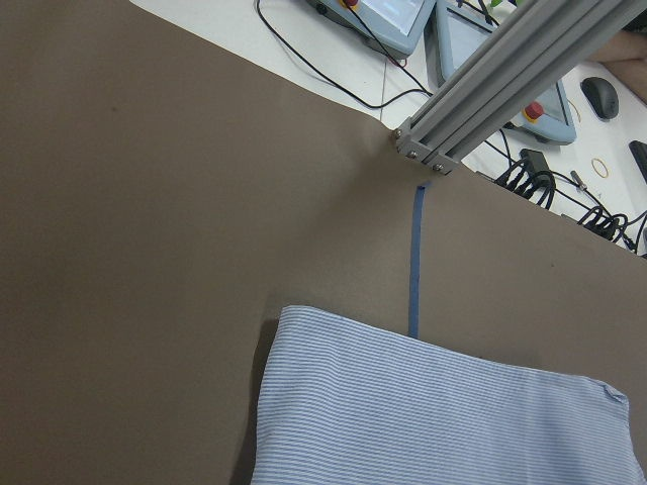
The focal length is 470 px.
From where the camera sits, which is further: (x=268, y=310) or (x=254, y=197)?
(x=254, y=197)

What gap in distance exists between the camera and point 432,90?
0.752 meters

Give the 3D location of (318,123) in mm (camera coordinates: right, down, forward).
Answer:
(-5, -115, 445)

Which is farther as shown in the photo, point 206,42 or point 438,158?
point 438,158

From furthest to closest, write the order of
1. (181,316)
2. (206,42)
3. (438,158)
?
(438,158) → (206,42) → (181,316)

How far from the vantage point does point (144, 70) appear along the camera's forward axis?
0.380 metres

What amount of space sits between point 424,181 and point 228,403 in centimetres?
29.4

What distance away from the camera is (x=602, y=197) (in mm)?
862

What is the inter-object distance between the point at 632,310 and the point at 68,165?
60.4cm

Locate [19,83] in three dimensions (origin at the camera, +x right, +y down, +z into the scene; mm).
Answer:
(-212, -113, 326)

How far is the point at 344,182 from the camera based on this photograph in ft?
1.405

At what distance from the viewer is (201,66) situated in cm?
40.9

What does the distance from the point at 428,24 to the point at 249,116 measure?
1.835 ft

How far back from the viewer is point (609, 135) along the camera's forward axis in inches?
39.02

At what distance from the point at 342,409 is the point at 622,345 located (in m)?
0.375

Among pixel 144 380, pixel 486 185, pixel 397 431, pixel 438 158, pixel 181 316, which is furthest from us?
pixel 486 185

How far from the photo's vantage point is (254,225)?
36.5 centimetres

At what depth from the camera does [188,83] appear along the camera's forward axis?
1.295 ft

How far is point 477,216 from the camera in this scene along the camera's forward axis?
496 mm

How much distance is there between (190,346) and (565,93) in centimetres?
88.3

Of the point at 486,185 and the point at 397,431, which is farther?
the point at 486,185

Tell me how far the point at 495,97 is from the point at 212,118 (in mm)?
241

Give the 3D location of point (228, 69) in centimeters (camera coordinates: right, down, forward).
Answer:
(-8.5, -15.8, 42.2)
